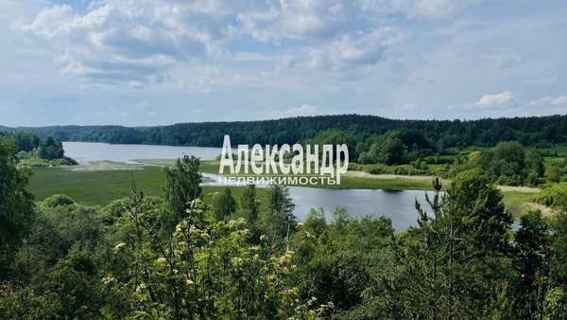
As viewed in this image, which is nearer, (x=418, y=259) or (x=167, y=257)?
(x=167, y=257)

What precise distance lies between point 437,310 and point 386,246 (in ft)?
68.0

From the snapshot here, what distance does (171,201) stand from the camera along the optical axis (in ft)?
116

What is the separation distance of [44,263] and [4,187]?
22.2ft

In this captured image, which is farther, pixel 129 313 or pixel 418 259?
pixel 418 259

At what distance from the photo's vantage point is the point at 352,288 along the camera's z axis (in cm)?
2088

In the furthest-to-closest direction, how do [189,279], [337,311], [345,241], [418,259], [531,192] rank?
[531,192] > [345,241] > [337,311] > [418,259] > [189,279]

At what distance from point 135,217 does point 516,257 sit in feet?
78.3

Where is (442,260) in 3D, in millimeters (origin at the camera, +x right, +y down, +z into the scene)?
(3741, 2364, 10750)

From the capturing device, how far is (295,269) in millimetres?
7578

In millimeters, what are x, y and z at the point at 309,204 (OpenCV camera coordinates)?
(3576, 6177, 62969)

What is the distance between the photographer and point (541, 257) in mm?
23375

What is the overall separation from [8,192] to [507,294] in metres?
20.2

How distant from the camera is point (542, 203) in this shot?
5978 cm

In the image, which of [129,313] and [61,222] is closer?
[129,313]

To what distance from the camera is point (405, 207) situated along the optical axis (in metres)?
61.7

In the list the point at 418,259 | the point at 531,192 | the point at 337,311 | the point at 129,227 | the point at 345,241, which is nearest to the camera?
the point at 129,227

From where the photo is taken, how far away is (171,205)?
35000mm

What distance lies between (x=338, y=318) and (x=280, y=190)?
2925cm

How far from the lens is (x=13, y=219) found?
1972cm

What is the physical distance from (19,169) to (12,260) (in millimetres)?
4361

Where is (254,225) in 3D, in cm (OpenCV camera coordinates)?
(-224, 510, 3550)

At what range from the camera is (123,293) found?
794 cm
